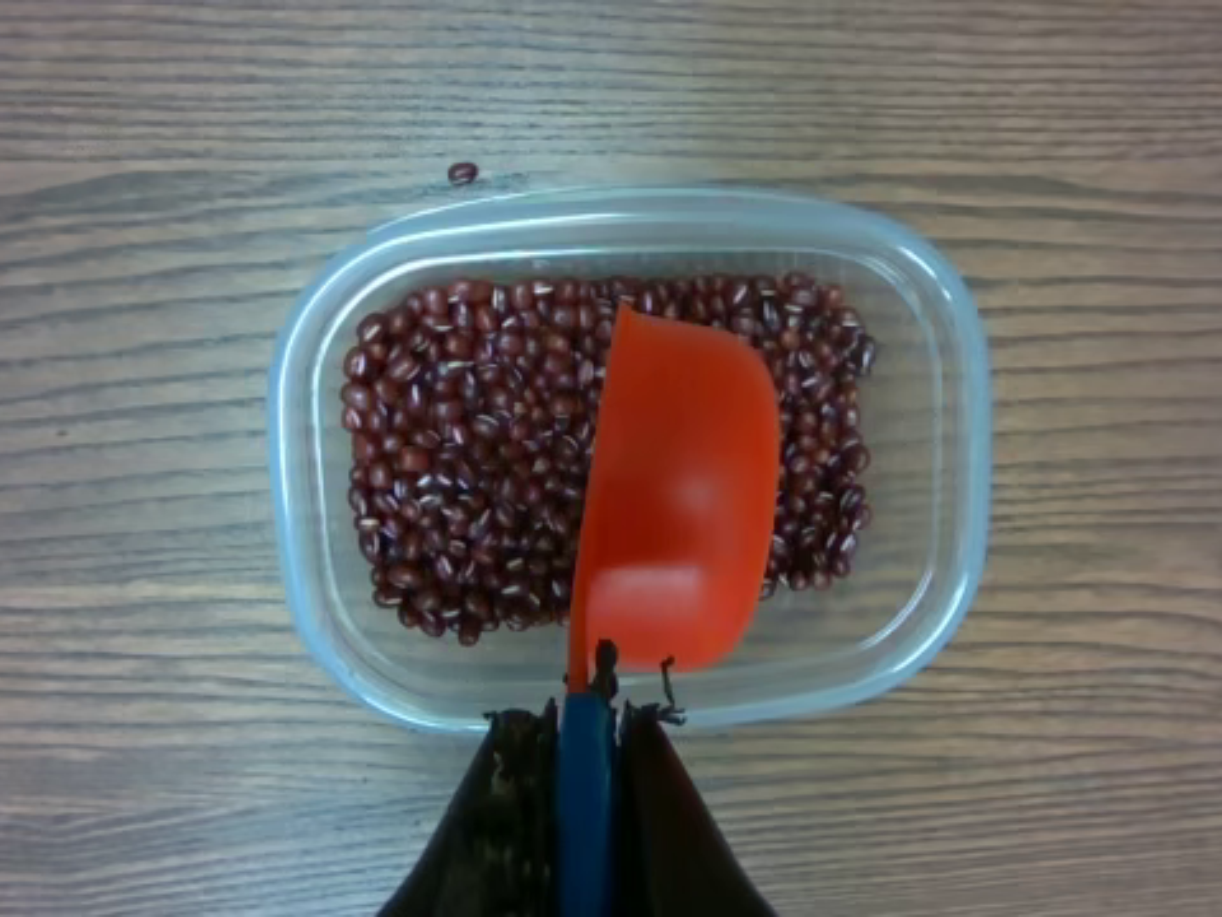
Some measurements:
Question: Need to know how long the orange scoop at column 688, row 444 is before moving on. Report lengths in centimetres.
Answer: I'd say 5.4 centimetres.

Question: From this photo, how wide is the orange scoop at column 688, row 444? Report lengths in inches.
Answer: Approximately 1.2 inches.

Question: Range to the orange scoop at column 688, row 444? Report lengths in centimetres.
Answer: The depth is 12.4 centimetres.

